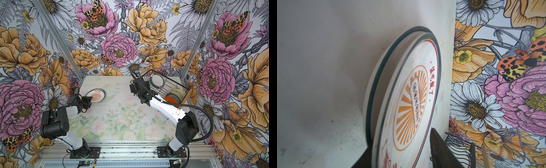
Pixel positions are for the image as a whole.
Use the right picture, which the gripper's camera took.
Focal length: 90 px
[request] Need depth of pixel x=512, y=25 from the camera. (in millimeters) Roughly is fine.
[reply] About 263 mm.
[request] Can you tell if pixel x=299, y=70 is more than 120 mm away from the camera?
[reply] no
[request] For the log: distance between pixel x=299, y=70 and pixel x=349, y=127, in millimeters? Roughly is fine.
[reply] roughly 64 mm
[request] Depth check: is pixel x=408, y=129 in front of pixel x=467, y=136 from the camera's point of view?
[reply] yes
